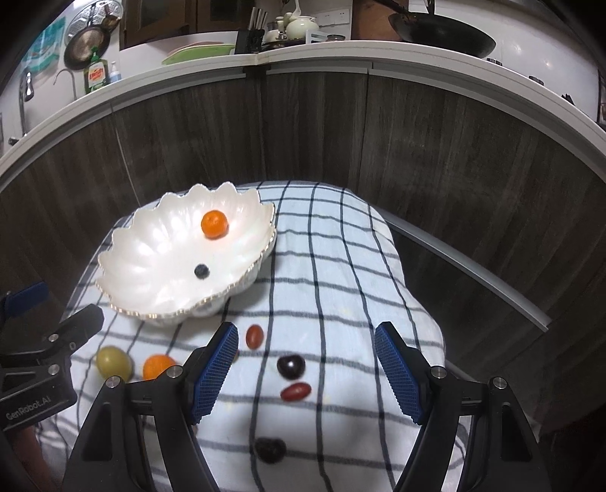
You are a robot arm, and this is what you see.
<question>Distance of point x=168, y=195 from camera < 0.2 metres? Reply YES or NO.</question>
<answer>NO.</answer>
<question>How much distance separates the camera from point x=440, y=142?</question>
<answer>Roughly 0.34 metres from the viewpoint.</answer>
